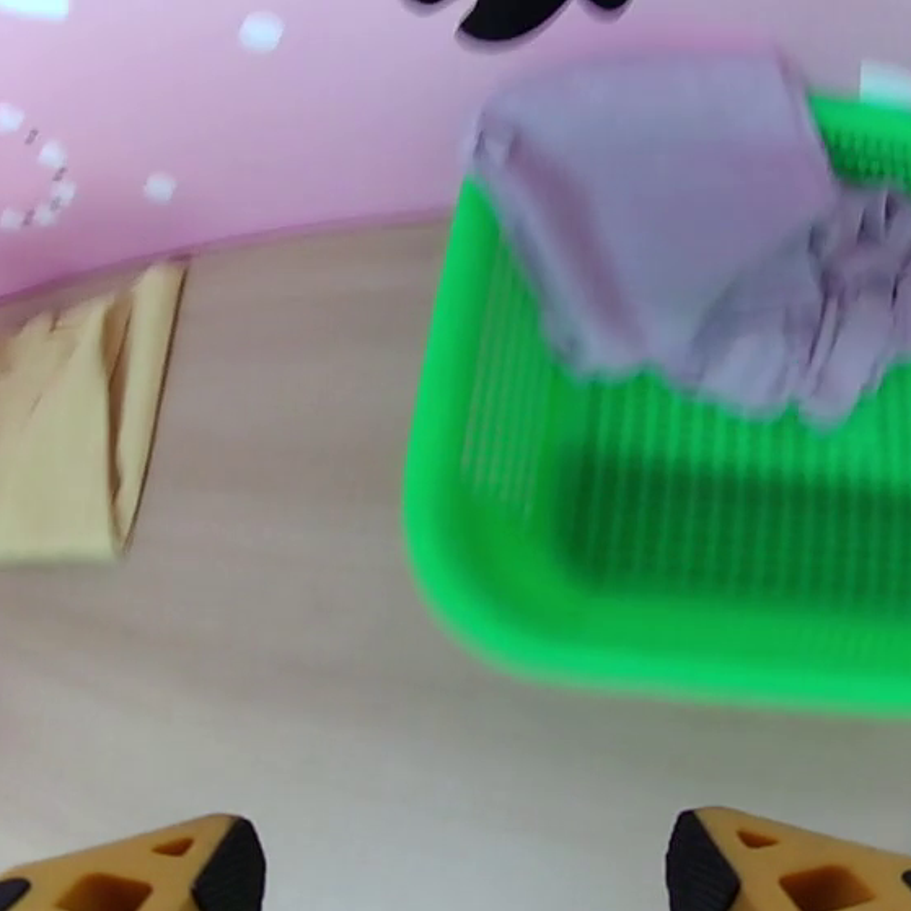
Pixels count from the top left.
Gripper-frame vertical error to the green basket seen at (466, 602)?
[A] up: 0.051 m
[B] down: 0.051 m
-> B
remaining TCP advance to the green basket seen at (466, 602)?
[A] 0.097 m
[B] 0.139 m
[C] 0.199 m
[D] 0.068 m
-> B
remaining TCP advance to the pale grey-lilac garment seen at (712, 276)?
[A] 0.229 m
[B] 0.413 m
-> A
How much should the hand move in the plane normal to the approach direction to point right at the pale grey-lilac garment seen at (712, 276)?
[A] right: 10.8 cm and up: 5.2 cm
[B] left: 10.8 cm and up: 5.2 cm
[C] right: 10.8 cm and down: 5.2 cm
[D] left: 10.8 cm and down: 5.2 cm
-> A
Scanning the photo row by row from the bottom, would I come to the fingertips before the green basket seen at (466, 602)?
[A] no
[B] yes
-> B
